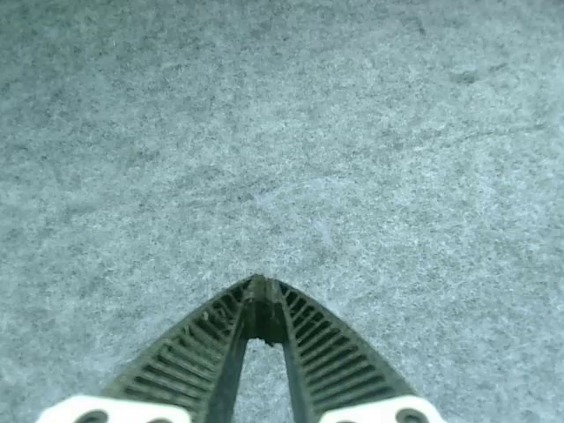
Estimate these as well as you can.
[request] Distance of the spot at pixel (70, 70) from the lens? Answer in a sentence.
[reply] The range from the camera to the spot at pixel (70, 70) is 221 mm.
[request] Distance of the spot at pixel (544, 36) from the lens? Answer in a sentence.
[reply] The range from the camera to the spot at pixel (544, 36) is 226 mm.
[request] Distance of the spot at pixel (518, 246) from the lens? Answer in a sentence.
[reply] The range from the camera to the spot at pixel (518, 246) is 178 mm.
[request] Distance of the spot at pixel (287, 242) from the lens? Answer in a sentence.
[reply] The range from the camera to the spot at pixel (287, 242) is 181 mm.
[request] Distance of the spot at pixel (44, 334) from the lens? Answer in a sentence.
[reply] The range from the camera to the spot at pixel (44, 334) is 167 mm.
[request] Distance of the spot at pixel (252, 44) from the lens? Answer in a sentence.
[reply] The range from the camera to the spot at pixel (252, 44) is 227 mm.
